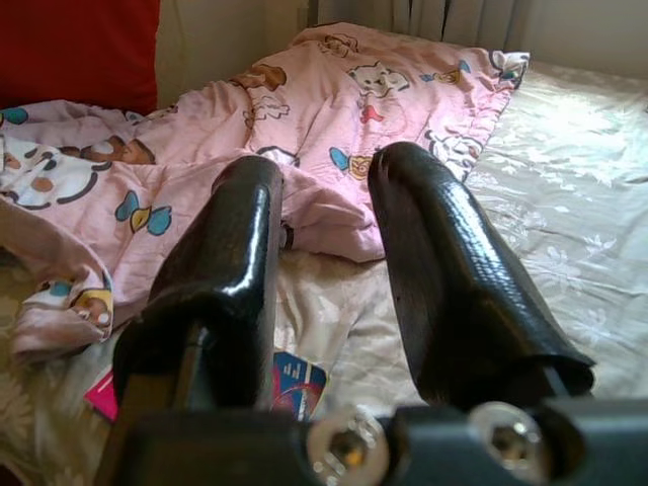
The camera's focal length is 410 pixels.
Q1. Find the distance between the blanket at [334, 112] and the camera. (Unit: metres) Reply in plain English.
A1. It's about 0.884 metres away.

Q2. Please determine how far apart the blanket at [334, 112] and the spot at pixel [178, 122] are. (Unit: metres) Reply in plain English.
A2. I get 0.329 metres.

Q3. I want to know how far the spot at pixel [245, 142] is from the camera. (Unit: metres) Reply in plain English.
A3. I'd say 0.814 metres.

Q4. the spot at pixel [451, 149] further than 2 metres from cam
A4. No

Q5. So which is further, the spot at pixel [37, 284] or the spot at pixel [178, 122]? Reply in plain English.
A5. The spot at pixel [178, 122] is deeper.

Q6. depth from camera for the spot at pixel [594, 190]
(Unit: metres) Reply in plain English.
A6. It's roughly 0.768 metres from the lens.

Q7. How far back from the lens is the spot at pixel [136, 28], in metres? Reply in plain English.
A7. Roughly 0.837 metres.

